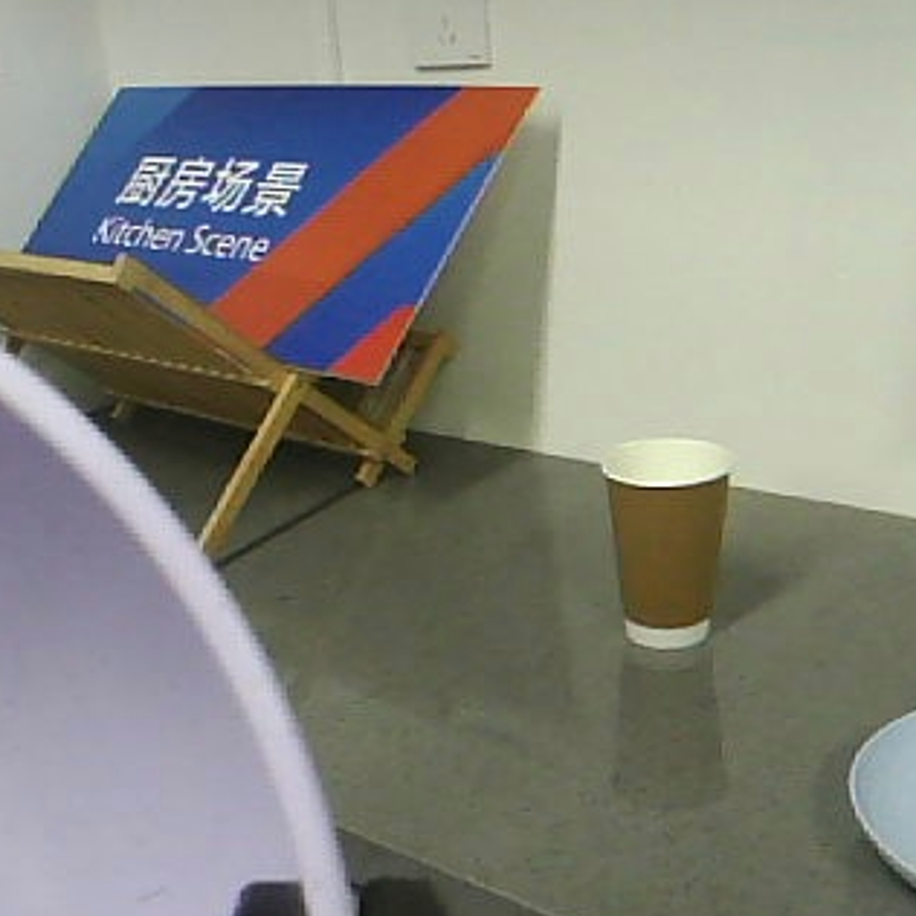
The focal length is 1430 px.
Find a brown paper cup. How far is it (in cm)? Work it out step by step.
Pixel: (671, 485)
Edge pixels: (666, 439), (666, 647)
Size in the image = 647 − 439 = 208 px
Actual size ≈ 14.7 cm
Distance from the camera = focal length × actual size ÷ size in the image = 1430 × 14.7 ÷ 208 = 101.1 cm
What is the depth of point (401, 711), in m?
0.968
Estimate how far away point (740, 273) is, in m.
1.189
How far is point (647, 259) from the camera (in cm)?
124.0
